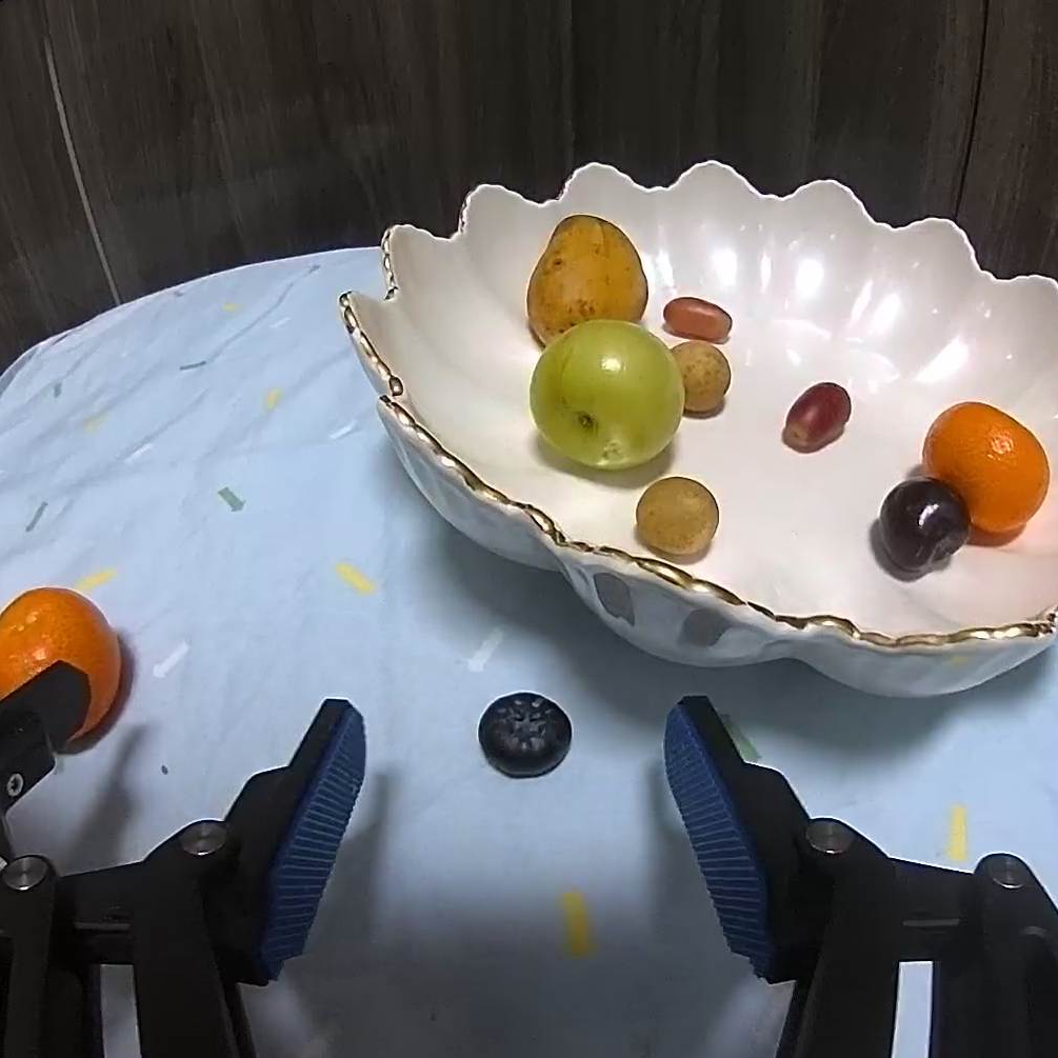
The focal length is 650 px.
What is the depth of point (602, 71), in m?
0.469
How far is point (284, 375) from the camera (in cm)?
27.8
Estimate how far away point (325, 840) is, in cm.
9.4
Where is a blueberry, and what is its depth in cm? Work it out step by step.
Location: (523, 732)
Edge pixels: (477, 735), (572, 735)
Apparent span = 572 − 477 = 95 px
True span ≈ 2.2 cm
Distance from the camera = focal length × true span ÷ apparent span = 650 × 2.2 ÷ 95 = 15.1 cm
